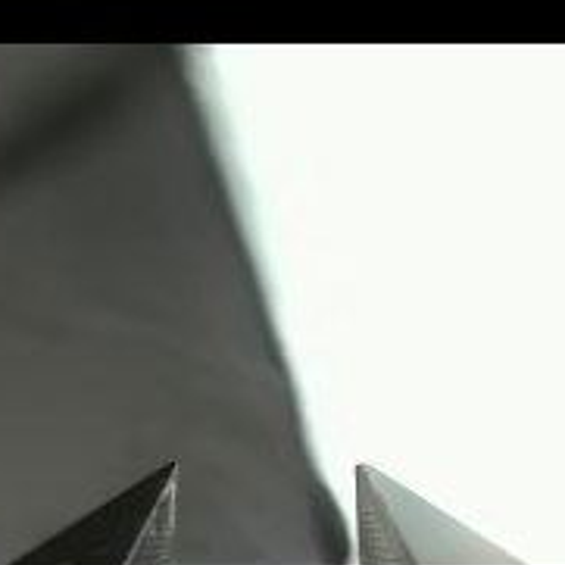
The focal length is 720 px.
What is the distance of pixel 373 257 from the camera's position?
8.15 inches

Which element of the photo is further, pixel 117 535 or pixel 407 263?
pixel 407 263

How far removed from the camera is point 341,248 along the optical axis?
8.26 inches

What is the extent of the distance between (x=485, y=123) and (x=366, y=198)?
0.036 metres

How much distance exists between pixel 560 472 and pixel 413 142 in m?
0.100

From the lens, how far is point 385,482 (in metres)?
0.176

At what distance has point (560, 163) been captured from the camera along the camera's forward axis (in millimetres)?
181

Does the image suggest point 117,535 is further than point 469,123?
No

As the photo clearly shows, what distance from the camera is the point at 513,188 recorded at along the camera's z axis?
0.187 metres

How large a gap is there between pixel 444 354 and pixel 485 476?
40 mm

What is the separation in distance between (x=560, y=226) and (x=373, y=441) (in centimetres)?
8.6

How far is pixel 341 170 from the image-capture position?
0.670 feet

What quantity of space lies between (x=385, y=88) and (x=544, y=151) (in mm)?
44

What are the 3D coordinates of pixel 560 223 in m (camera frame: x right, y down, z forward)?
(0.069, -0.015, 0.184)

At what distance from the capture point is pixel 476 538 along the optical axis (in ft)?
0.467

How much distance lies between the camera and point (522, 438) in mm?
201

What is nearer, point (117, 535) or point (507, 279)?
point (117, 535)

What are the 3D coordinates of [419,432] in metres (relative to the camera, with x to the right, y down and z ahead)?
(0.042, 0.045, 0.215)

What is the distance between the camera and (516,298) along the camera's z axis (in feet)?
0.631

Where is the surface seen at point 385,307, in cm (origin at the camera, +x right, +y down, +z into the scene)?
(3.0, 0.7, 20.9)
